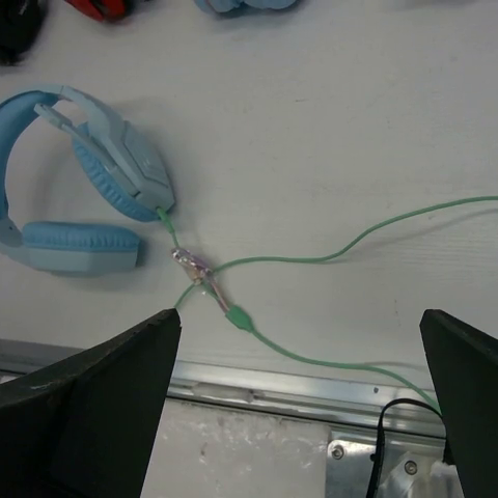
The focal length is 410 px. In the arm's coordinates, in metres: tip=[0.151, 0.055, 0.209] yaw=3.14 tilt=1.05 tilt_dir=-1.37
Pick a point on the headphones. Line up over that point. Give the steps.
Headphones: pixel (122, 165)
Going straight down, the gripper lands at: (385, 318)
Error right in the image ~ -0.229 m
Error up in the image ~ 0.147 m
Image right, in the arm's axes = (cos(yaw), sin(yaw)) = (cos(3.14), sin(3.14)) = (-1.000, 0.002)
Image up, in the arm's axes = (-sin(yaw), cos(yaw)) = (-0.002, -1.000)
Move = error right * image right + error up * image up = -0.229 * (-1.000, 0.002) + 0.147 * (-0.002, -1.000) = (0.229, -0.147) m
Target = tip + move = (0.151, 0.055) + (0.229, -0.147) = (0.380, -0.092) m
Length of the move = sqrt(0.229**2 + (-0.147)**2) = 0.272 m
Lined up already (within 0.02 m)? 0.272 >= 0.02, so no
